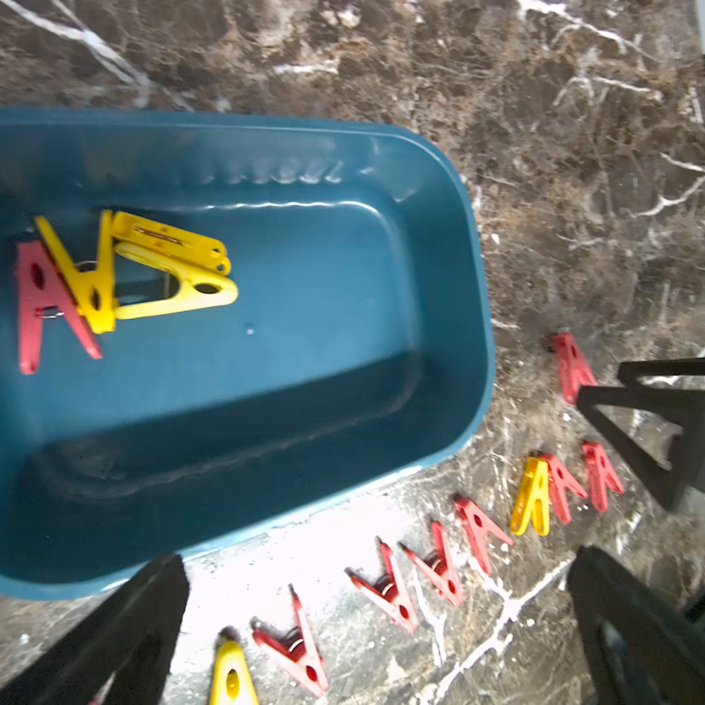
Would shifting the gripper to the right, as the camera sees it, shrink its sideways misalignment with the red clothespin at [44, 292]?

no

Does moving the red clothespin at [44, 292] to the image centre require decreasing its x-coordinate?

no

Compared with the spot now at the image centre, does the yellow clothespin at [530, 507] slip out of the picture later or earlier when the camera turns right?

later

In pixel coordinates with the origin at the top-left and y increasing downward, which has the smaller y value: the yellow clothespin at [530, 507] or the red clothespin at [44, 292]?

the red clothespin

